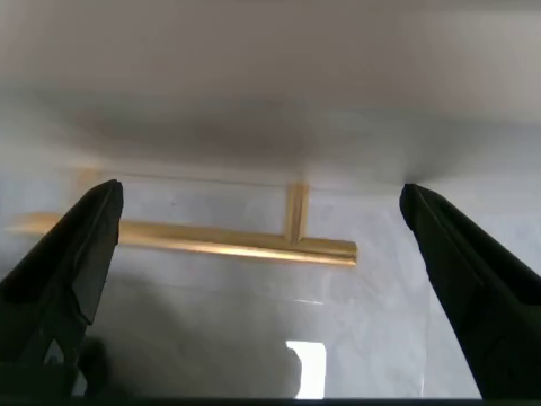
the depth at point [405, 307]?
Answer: Approximately 544 mm.
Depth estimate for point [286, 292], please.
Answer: Approximately 541 mm.
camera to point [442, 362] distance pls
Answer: Approximately 547 mm.
